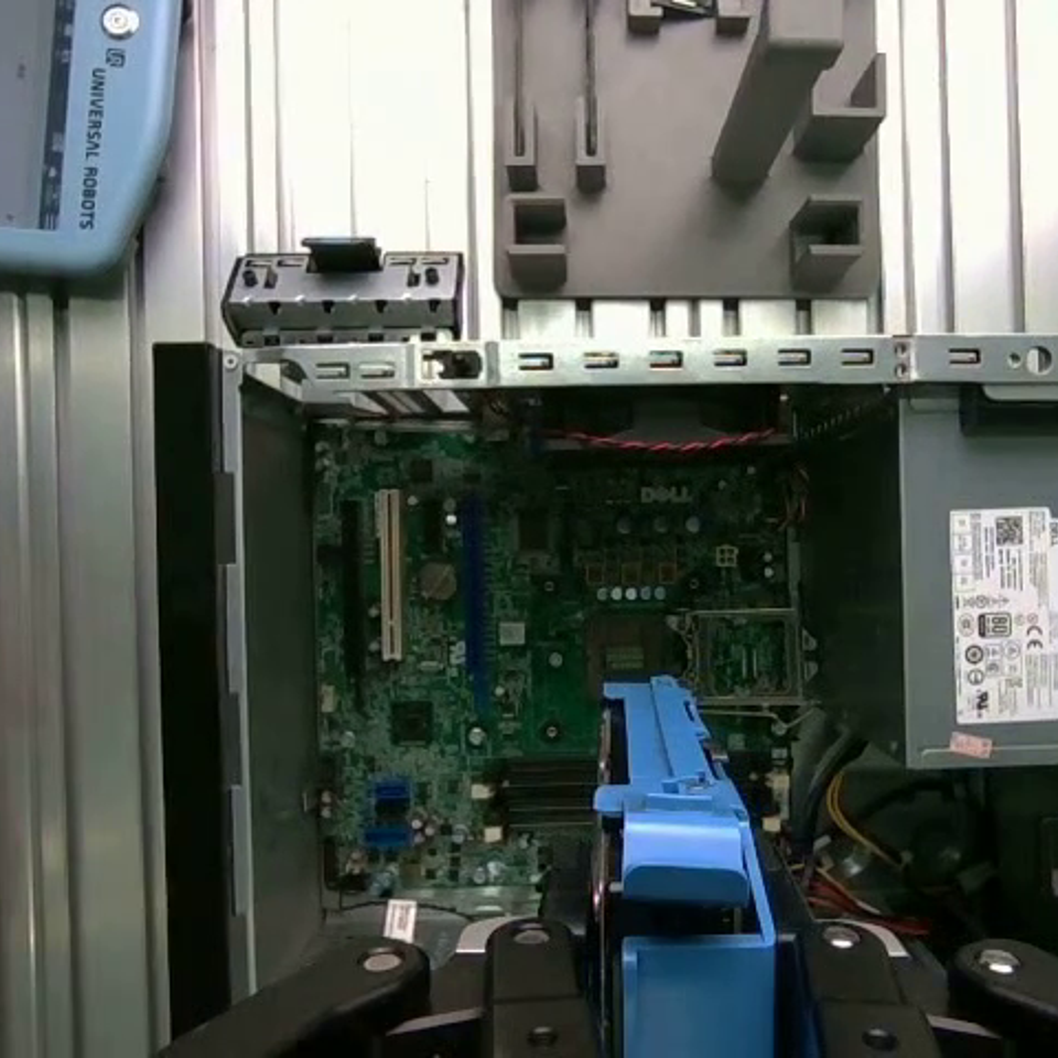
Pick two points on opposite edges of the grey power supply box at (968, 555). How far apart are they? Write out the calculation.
Physical span ≈ 13.3 cm
Edges: (968, 391), (968, 761)
Apparent span = 761 − 391 = 370 px
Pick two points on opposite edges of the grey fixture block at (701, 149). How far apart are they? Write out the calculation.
Physical span ≈ 20.6 cm
Edges: (494, 149), (876, 149)
Apparent span = 876 − 494 = 382 px
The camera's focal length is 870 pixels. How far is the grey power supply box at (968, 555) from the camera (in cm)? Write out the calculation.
Depth = focal length × physical span ÷ apparent span = 870 × 13.3 ÷ 370 = 31.3 cm
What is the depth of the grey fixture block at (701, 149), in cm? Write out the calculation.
Depth = focal length × physical span ÷ apparent span = 870 × 20.6 ÷ 382 = 46.9 cm
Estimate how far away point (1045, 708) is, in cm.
31.5
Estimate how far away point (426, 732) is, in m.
0.446
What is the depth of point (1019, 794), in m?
0.431
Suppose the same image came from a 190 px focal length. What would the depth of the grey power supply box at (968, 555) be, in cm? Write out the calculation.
Depth = focal length × physical span ÷ apparent span = 190 × 13.3 ÷ 370 = 6.8 cm
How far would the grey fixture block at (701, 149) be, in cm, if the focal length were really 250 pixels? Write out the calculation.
Depth = focal length × physical span ÷ apparent span = 250 × 20.6 ÷ 382 = 13.5 cm
